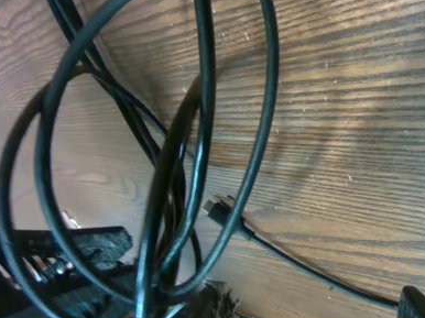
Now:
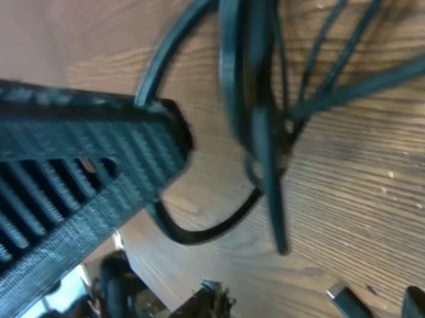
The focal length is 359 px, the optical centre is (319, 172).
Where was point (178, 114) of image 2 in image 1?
moved
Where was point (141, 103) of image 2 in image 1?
moved
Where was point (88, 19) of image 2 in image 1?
out of view
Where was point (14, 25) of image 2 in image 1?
out of view
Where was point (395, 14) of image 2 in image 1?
out of view
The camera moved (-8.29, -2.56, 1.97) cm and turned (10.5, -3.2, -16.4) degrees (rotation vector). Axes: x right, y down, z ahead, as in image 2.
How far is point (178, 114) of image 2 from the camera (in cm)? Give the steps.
In image 1: it moved, so can't triangulate
Depth by eye ≈ 9.2 cm
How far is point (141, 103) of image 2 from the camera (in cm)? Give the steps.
In image 1: it moved, so can't triangulate
Depth by eye ≈ 8.8 cm
